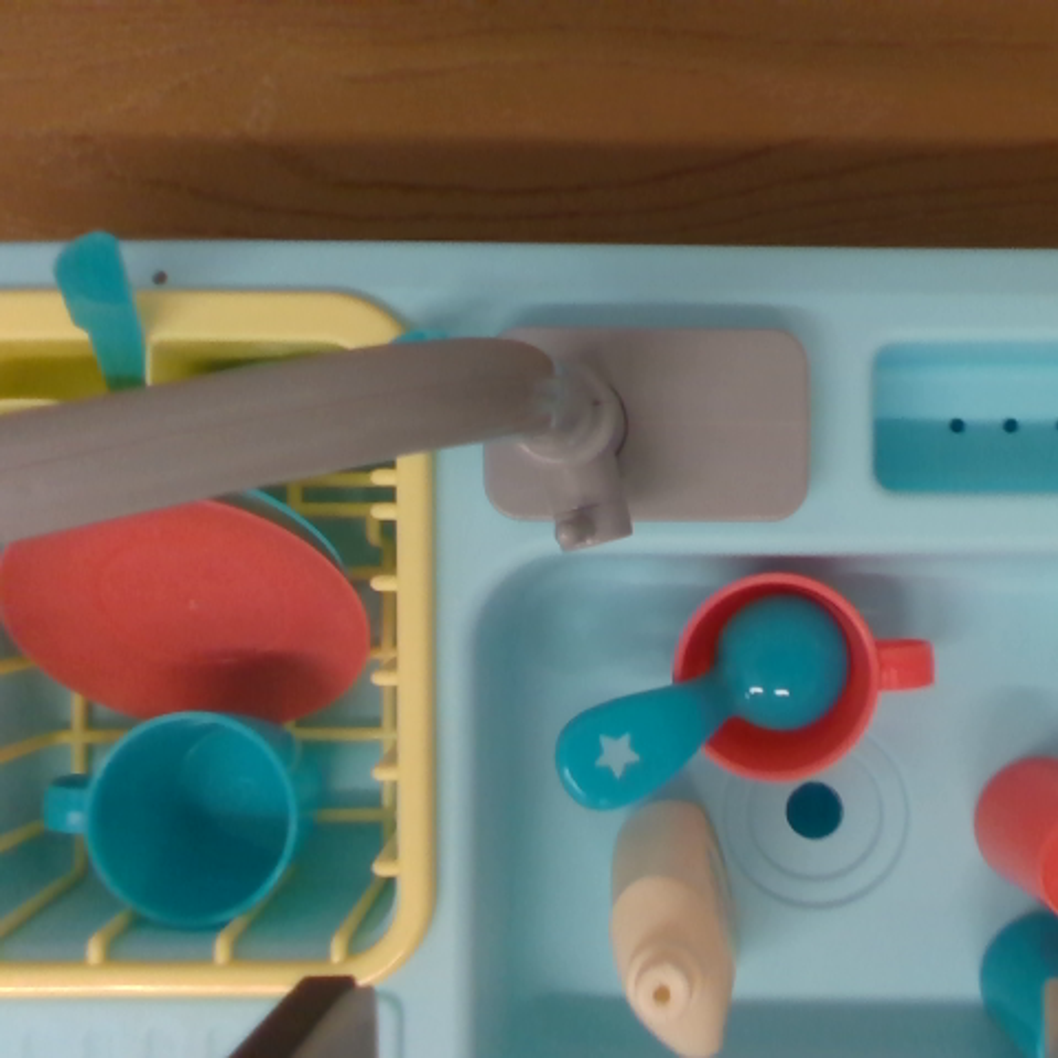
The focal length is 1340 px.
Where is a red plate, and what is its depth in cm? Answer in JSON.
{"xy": [175, 607], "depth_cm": 38.8}
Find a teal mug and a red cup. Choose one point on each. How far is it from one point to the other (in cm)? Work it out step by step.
Teal mug: at (188, 816), depth ~ 40.9 cm
Red cup: at (847, 673), depth ~ 40.1 cm
Difference in the image plane ~ 20.3 cm
Depth difference = 40.9 - 40.1 = 0.8 cm
Total distance = sqrt(difference in the image plane**2 + depth difference**2) = sqrt(20.3**2 + 0.8**2) = 20.3 cm
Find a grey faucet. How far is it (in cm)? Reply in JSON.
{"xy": [265, 428], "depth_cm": 19.4}
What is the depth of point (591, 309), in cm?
35.9
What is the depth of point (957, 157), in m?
0.463
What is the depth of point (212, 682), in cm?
40.5
